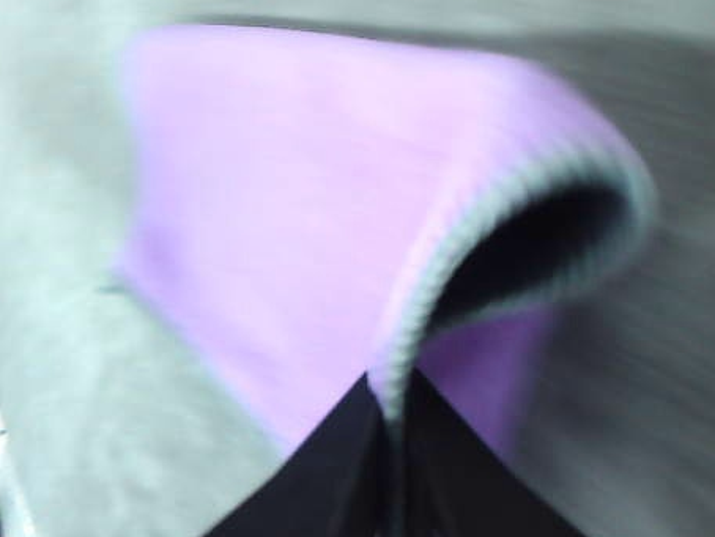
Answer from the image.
Q1. Need depth of the cloth located at (x=300, y=229) from the camera. In cm, please. Answer in JSON.
A1. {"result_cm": 20.5}

Q2. Need to know the nearer one: pixel (x=487, y=474) or pixel (x=706, y=362). Answer in JSON.
A2. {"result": "pixel (x=487, y=474)"}

Q3. How far from the camera would you say pixel (x=277, y=5) is in cm? Answer in JSON.
A3. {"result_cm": 23.6}

Q4. Pixel (x=320, y=118) is it farther from camera than pixel (x=614, y=533)? Answer in JSON.
A4. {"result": true}

Q5. What's the straight distance from pixel (x=706, y=362) over to pixel (x=629, y=59) in cm? Answer in JSON.
A5. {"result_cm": 5.6}

